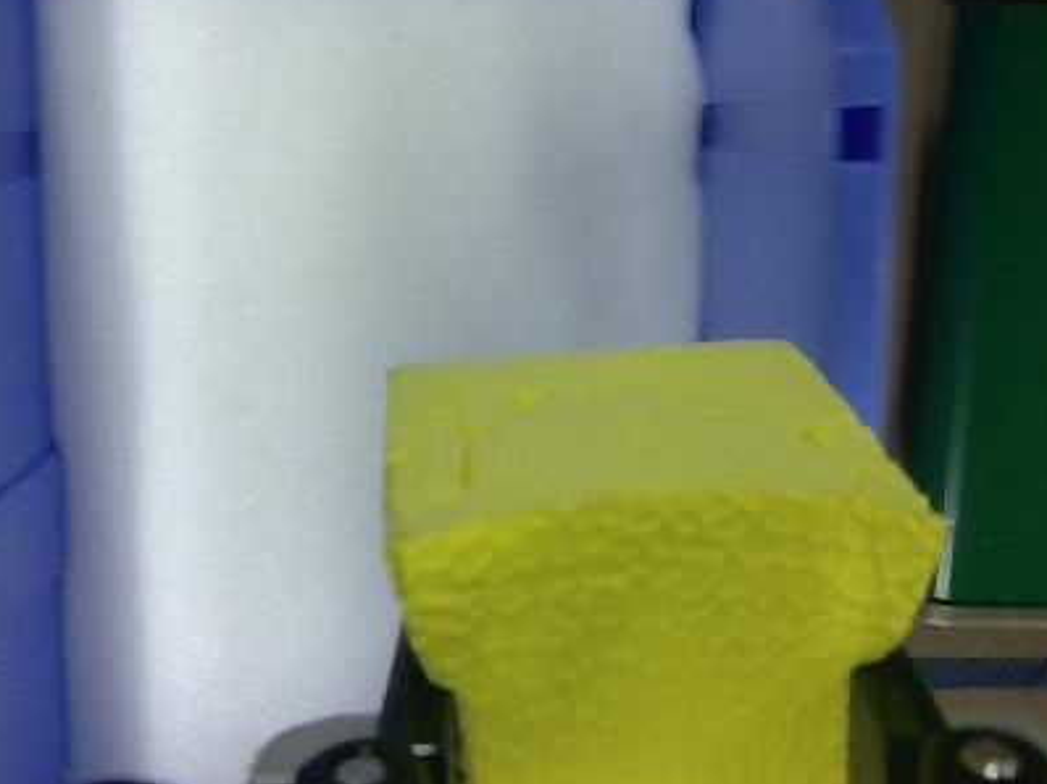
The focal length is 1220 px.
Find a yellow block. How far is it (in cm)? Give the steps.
Location: (653, 545)
Opposite edges: (403, 594), (922, 594)
Apparent span = 922 − 403 = 519 px
True span ≈ 5.7 cm
Depth = focal length × true span / apparent span = 1220 × 5.7 / 519 = 13.4 cm
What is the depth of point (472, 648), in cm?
13.2
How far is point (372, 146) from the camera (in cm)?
29.0
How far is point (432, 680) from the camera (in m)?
0.133
